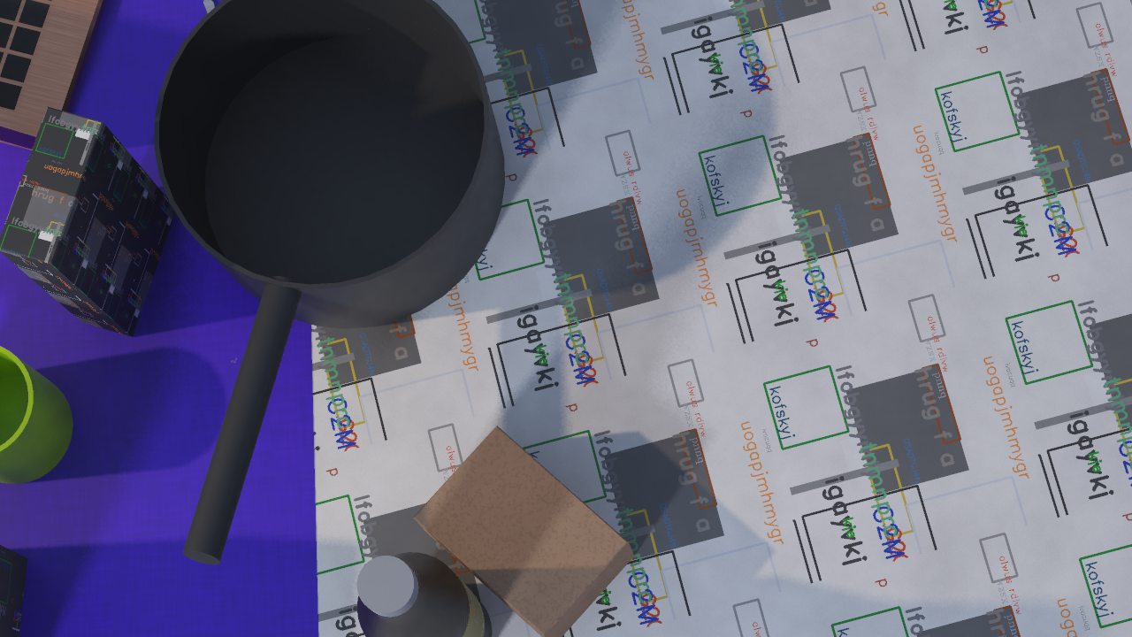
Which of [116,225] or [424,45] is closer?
[116,225]

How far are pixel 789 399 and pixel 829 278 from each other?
80 millimetres

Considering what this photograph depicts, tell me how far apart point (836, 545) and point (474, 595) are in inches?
8.74

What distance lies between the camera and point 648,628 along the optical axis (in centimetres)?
156.8

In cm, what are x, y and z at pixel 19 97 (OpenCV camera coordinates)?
(-34.9, -14.1, 166.6)

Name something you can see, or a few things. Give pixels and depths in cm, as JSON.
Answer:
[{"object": "pot", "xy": [324, 180], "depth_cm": 164.5}]

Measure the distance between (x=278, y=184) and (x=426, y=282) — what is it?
0.136 meters

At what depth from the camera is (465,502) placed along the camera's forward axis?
1533mm

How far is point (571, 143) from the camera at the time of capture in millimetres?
1641

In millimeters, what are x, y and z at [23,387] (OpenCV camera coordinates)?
(-339, 43, 1630)

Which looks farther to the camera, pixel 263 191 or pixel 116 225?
pixel 263 191

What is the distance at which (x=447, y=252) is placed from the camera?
1.554m

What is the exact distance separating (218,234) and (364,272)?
3.82 inches

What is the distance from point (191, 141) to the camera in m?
1.615

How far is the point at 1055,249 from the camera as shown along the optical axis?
1600 millimetres

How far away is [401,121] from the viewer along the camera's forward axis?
1.649 m

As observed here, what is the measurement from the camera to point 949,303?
1.598 m
